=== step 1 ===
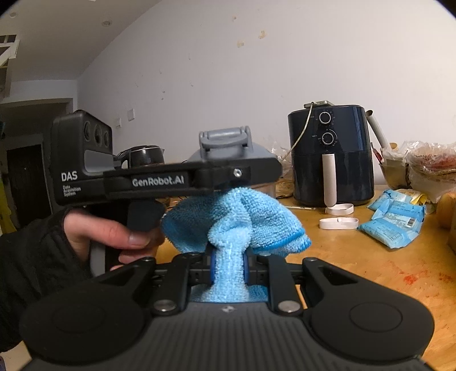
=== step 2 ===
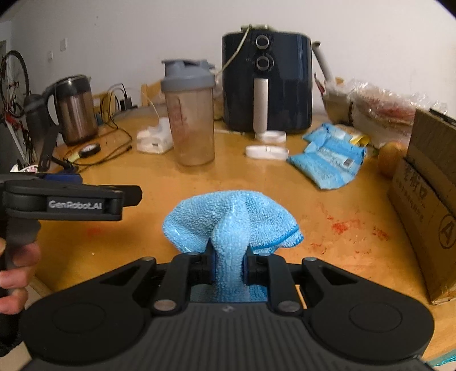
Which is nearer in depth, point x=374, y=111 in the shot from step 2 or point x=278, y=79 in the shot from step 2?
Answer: Point x=374, y=111 in the shot from step 2
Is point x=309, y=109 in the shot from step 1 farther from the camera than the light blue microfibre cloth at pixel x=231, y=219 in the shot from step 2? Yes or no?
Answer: Yes
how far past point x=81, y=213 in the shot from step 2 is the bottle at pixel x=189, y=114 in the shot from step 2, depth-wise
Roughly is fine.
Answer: 231 millimeters
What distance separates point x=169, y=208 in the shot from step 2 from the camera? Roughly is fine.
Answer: 315 millimeters
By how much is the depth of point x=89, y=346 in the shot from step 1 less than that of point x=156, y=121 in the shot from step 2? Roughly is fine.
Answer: 749 millimeters
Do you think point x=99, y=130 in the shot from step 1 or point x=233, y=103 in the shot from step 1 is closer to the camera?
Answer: Point x=99, y=130 in the shot from step 1
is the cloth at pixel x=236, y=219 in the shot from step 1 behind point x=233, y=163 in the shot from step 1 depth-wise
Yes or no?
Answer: No
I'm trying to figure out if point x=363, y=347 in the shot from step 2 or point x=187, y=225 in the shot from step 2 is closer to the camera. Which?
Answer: Point x=363, y=347 in the shot from step 2
